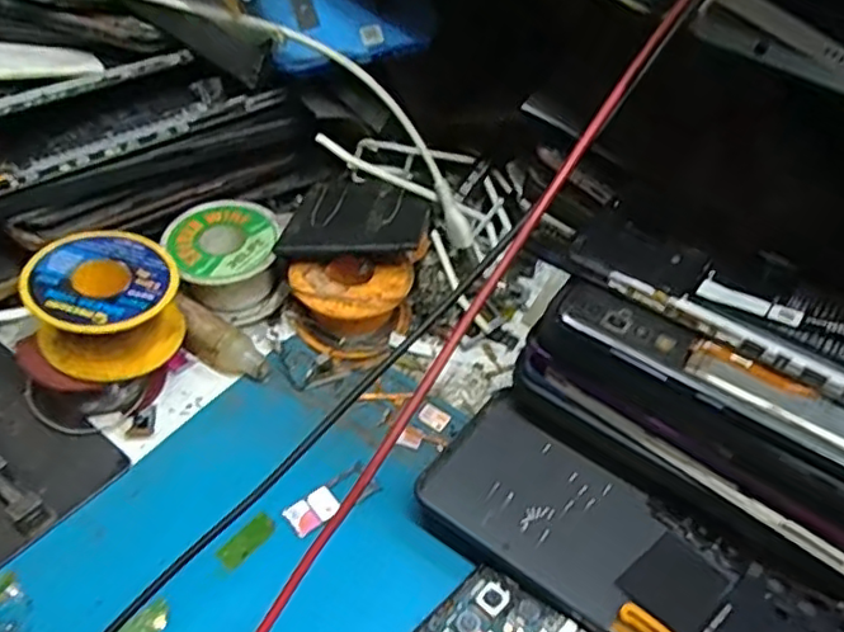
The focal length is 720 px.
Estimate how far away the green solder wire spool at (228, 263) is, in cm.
33.4
